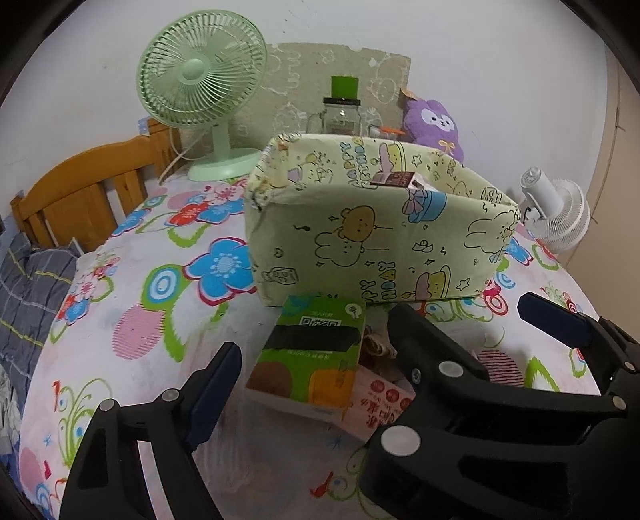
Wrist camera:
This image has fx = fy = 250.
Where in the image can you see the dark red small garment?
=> Not visible.
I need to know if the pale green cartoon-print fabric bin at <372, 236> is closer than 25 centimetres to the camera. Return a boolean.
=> True
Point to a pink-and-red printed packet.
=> <380, 404>
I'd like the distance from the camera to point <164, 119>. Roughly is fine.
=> 27 centimetres.
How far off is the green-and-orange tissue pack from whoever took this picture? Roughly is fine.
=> 12 centimetres.
